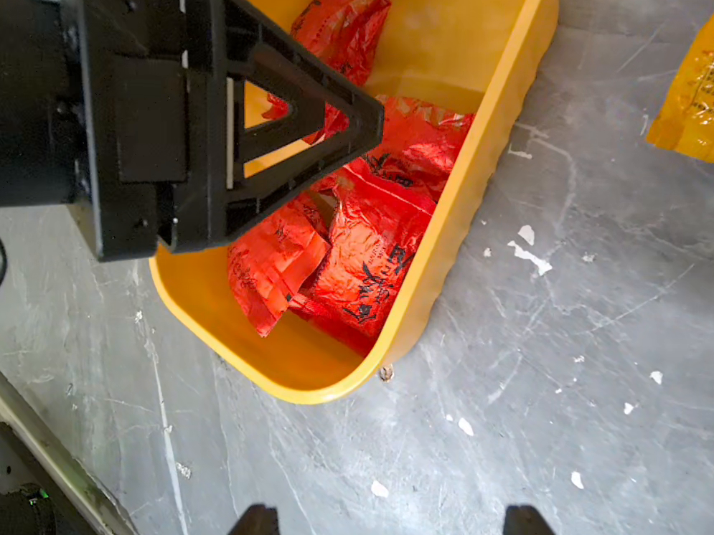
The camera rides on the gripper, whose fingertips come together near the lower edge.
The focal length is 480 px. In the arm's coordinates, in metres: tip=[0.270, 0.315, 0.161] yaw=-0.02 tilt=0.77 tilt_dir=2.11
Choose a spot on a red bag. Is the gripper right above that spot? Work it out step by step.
Red bag: at (341, 21)
Going straight down, the gripper lands at: (531, 422)
Error right in the image ≈ -0.082 m
Error up in the image ≈ 0.190 m
Image right, in the arm's axes = (cos(yaw), sin(yaw)) = (cos(-0.02), sin(-0.02)) = (1.000, -0.020)
Image up, in the arm's axes = (-sin(yaw), cos(yaw)) = (0.020, 1.000)
Move = error right × image right + error up × image up = -0.082 × (1.000, -0.020) + 0.190 × (0.020, 1.000) = (-0.078, 0.192) m
New position = tip + move = (0.270, 0.315) + (-0.078, 0.192) = (0.192, 0.507) m
Distance to move = √((-0.078)² + 0.192²) = 0.207 m
Lined up (within 0.02 m)? 0.207 ≥ 0.02, so no
